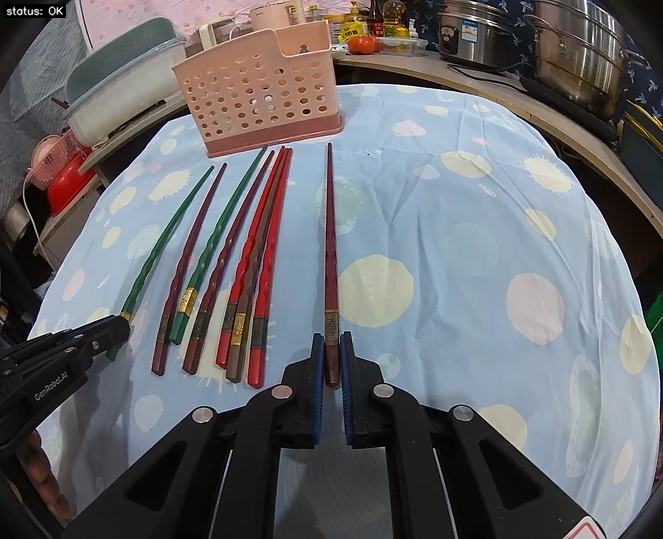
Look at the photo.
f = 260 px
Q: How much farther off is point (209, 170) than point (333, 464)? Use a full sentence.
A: With point (333, 464) set to zero depth, point (209, 170) sits at 0.167 metres.
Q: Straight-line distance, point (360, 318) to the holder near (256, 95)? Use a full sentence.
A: The 3D distance between point (360, 318) and the holder near (256, 95) comes to 0.260 metres.
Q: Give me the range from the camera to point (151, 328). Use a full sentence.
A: From where the picture was taken, point (151, 328) is about 0.147 metres away.
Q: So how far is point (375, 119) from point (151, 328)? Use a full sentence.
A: distance from point (375, 119) to point (151, 328) is roughly 0.327 metres
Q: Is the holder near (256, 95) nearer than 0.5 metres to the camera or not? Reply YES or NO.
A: YES
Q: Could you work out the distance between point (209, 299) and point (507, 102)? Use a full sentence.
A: A string stretched from point (209, 299) to point (507, 102) would measure 0.531 metres.
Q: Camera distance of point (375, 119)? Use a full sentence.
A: Point (375, 119) sits 0.278 metres from the camera.
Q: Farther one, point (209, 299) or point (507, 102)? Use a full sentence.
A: Comparing point (209, 299) with point (507, 102), the object at greater depth is point (507, 102).
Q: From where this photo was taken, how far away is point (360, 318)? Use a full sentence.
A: The estimated depth of point (360, 318) from the camera is 0.137 metres.
